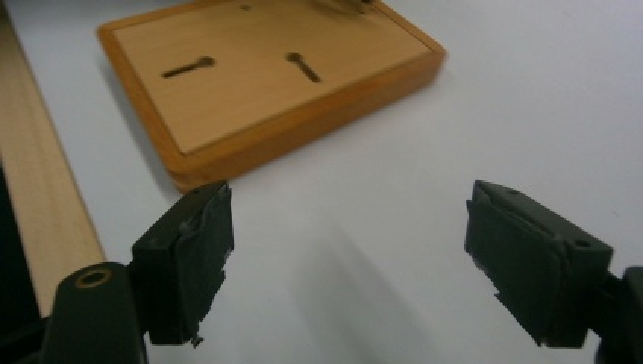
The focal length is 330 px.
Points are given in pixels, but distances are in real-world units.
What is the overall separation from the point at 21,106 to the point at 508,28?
1.087 feet

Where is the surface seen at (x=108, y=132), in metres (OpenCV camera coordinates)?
(-0.112, -0.026, 0.172)

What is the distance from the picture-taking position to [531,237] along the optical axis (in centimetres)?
6.9

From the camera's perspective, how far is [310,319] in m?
0.130

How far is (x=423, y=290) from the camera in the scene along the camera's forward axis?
140mm

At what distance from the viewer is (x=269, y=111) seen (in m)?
0.158

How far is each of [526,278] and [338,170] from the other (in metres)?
0.109

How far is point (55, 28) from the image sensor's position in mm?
213

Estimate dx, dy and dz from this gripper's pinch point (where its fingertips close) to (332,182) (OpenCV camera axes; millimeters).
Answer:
(-3, -6, 53)

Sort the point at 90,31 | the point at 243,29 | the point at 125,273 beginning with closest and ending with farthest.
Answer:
1. the point at 125,273
2. the point at 243,29
3. the point at 90,31

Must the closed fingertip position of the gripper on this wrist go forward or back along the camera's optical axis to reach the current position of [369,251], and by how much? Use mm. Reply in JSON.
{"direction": "forward", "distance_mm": 35}

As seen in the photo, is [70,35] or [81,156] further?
[70,35]

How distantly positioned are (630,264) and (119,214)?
0.236 metres

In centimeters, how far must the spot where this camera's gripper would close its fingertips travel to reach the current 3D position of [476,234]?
4.2

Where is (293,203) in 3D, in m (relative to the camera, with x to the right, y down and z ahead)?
(-0.013, 0.011, 0.157)

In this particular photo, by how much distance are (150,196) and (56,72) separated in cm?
11.1

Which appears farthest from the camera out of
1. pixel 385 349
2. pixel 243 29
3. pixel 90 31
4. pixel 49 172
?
pixel 90 31

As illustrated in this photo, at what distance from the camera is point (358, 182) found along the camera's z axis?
16.7 cm

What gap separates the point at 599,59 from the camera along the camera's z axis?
24.4 cm

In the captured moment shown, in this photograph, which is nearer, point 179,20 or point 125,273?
point 125,273

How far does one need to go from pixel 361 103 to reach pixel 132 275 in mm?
142

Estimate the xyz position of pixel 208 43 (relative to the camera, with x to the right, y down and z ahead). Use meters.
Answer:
(-0.063, -0.077, 0.183)

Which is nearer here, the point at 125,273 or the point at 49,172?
the point at 125,273

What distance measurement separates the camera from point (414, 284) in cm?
14.1

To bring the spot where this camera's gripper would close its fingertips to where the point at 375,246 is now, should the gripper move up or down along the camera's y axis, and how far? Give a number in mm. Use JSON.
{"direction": "down", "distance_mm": 23}

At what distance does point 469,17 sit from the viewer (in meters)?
0.263

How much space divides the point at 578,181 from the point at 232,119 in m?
0.185
